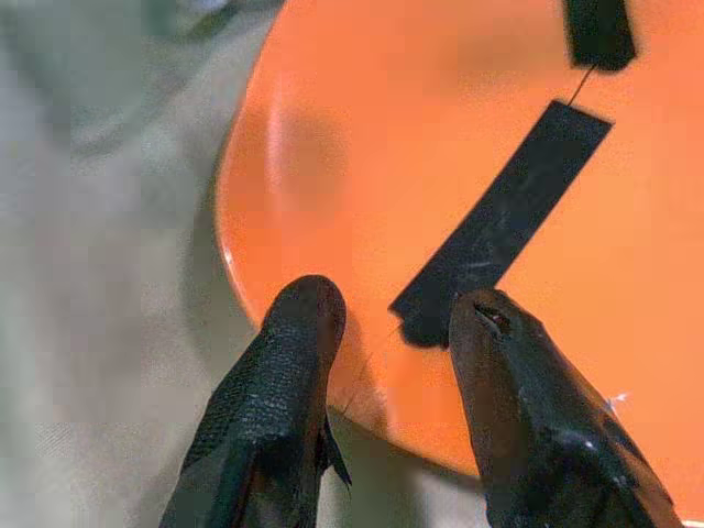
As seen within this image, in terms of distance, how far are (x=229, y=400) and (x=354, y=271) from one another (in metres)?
0.065

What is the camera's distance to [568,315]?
0.110m

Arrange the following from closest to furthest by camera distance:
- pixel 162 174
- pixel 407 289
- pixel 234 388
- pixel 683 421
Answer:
pixel 234 388 → pixel 683 421 → pixel 407 289 → pixel 162 174

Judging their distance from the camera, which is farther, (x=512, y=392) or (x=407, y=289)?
(x=407, y=289)

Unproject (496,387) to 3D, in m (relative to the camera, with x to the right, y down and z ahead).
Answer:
(0.023, 0.020, 0.073)

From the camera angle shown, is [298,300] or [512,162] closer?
[298,300]

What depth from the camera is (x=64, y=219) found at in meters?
0.145

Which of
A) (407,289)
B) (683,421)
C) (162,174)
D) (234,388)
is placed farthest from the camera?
(162,174)

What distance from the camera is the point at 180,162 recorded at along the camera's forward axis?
5.76 inches

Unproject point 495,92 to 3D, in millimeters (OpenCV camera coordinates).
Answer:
(42, -52, 134)

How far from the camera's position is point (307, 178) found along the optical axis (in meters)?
0.134

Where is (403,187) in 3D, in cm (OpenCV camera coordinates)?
(1.4, -2.3, 13.1)

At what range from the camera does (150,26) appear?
0.550ft

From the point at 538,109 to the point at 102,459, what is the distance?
153 mm

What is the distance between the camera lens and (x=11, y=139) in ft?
0.514

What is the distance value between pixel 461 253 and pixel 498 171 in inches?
1.07

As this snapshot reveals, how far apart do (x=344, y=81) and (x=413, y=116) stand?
25 millimetres

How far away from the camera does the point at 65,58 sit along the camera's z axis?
172mm

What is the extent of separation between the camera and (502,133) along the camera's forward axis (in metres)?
0.130

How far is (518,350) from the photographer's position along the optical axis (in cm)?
7.1

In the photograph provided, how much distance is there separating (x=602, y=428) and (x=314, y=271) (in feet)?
0.261

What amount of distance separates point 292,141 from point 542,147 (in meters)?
0.074
